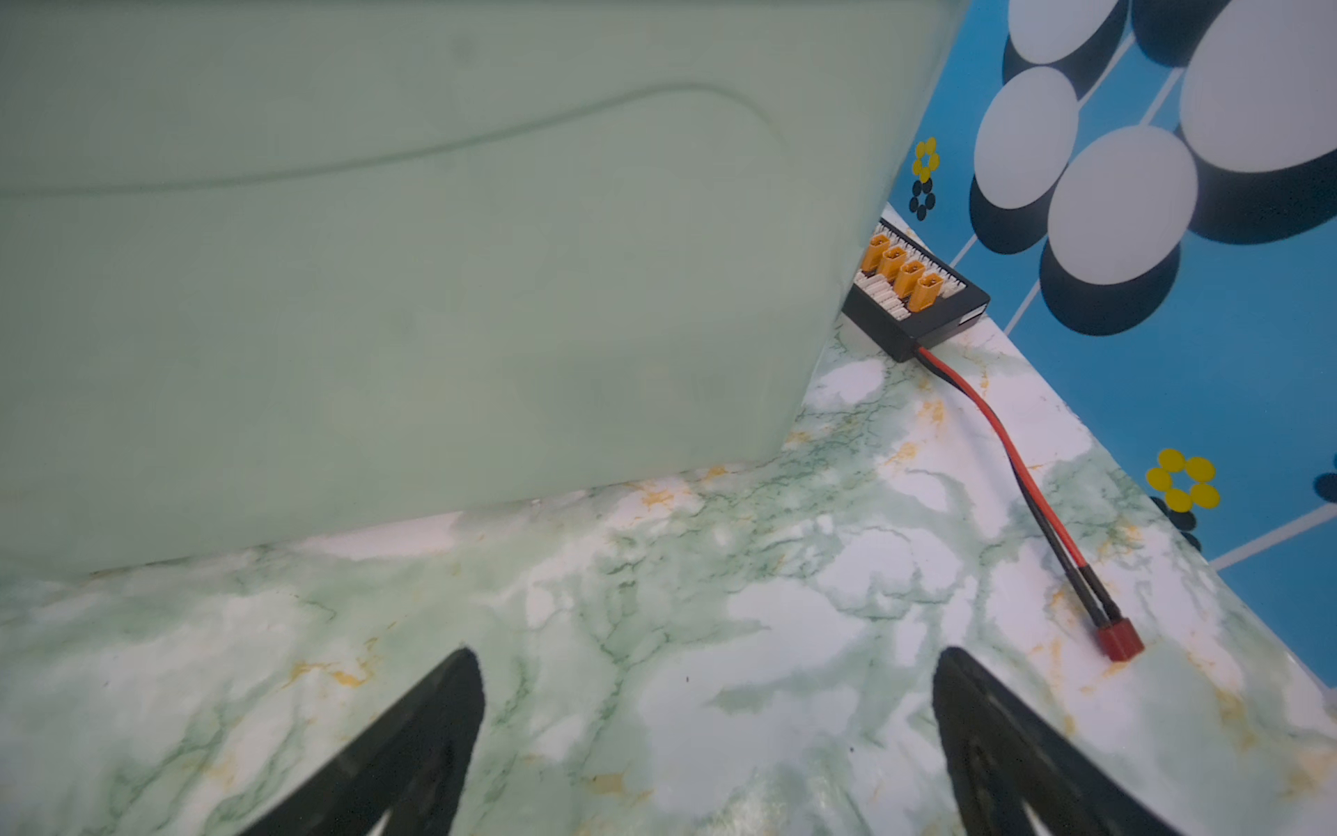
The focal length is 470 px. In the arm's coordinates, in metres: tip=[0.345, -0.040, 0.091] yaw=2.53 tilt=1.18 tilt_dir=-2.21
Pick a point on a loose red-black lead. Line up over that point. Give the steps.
Loose red-black lead: pixel (1014, 449)
Spot straight below the gripper: (684, 739)
Error right in the picture ≈ 0.146 m
Error up in the picture ≈ 0.102 m
Picture right, in the arm's axes = (cos(yaw), sin(yaw)) = (cos(2.53), sin(2.53)) = (-0.819, 0.574)
Picture up, in the arm's axes = (-sin(yaw), cos(yaw)) = (-0.574, -0.819)
Move = error right × picture right + error up × picture up = 0.146 × (-0.819, 0.574) + 0.102 × (-0.574, -0.819) = (-0.178, 0.000) m
Goal = tip + move = (0.345, -0.040) + (-0.178, 0.000) = (0.167, -0.040) m
Length of the move = √((-0.178)² + 0.000²) = 0.178 m
Lined up to begin with (within 0.02 m)? 0.178 ≥ 0.02, so no
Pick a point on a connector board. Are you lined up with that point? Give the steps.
Connector board: pixel (915, 297)
Spot straight below the gripper: (684, 739)
Error right in the picture ≈ 0.131 m
Error up in the picture ≈ 0.203 m
Picture right, in the arm's axes = (cos(yaw), sin(yaw)) = (cos(2.53), sin(2.53)) = (-0.819, 0.574)
Picture up, in the arm's axes = (-sin(yaw), cos(yaw)) = (-0.574, -0.819)
Move = error right × picture right + error up × picture up = 0.131 × (-0.819, 0.574) + 0.203 × (-0.574, -0.819) = (-0.224, -0.091) m
Goal = tip + move = (0.345, -0.040) + (-0.224, -0.091) = (0.121, -0.131) m
Length of the move = √((-0.224)² + (-0.091)²) = 0.242 m
Lined up (within 0.02 m)? 0.242 ≥ 0.02, so no
